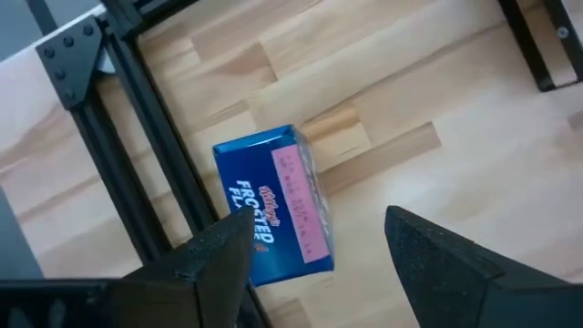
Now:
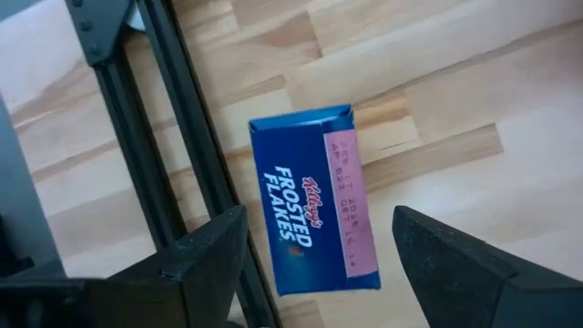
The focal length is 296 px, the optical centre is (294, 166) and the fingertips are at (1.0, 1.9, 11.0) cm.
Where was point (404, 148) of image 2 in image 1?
[358, 152]
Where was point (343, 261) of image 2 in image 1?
[300, 250]
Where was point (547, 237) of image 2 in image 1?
[488, 214]
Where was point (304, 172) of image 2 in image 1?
[260, 182]
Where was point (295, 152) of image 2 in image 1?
[252, 167]
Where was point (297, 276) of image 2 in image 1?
[265, 268]
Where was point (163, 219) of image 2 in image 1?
[150, 241]
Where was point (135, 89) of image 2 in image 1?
[111, 127]
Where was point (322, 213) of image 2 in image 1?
[279, 213]
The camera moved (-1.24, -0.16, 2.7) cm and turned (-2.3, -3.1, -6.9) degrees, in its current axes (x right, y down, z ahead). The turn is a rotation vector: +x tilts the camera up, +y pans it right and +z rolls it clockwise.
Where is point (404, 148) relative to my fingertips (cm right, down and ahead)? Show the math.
Same point in image 1: (358, 152)
Lens distortion: small
With the camera's turn undone = (358, 152) rotated by (2.3, 3.1, 6.9) degrees = (377, 149)
Shift in x = 377 − 404 = -27 px
Pixels from centre = 377 − 294 = 83 px
Depth = (focal length × move right − pixels from centre × move ahead) ÷ shift = (296 × (-1.24) − 83 × 2.7) ÷ (-27) = (-367.04 − 224.1) ÷ (-27) = -591.14 ÷ (-27) = 21.9 cm
Right of the camera = (x − centre x) × depth ÷ focal length = (404 − 294) × 21.9 ÷ 296 = 8.1 cm
Down from the camera = (y − centre y) × depth ÷ focal length = (148 − 166) × 21.9 ÷ 296 = -1.3 cm
Offset = (right, down, depth) − fingertips = (8.1, -1.3, 21.9) − (1.0, 1.9, 11.0) = (7.1, -3.2, 10.9) cm
Would closing now pinch that exact spot? no
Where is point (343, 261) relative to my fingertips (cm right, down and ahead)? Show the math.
Same point in image 1: (300, 250)
Lens distortion: small
With the camera's turn undone = (300, 250) rotated by (2.3, 3.1, 6.9) degrees = (307, 239)
Shift in x = 307 − 343 = -36 px
Pixels from centre = 307 − 294 = 13 px
Depth = (focal length × move right − pixels from centre × move ahead) ÷ shift = (296 × (-1.24) − 13 × 2.7) ÷ (-36) = (-367.04 − 35.1) ÷ (-36) = -402.14 ÷ (-36) = 11.2 cm
Right of the camera = (x − centre x) × depth ÷ focal length = (343 − 294) × 11.2 ÷ 296 = 1.9 cm
Down from the camera = (y − centre y) × depth ÷ focal length = (261 − 166) × 11.2 ÷ 296 = 3.6 cm
Offset = (right, down, depth) − fingertips = (1.9, 3.6, 11.2) − (1.0, 1.9, 11.0) = (0.9, 1.7, 0.2) cm
Would closing now pinch that exact spot? maybe
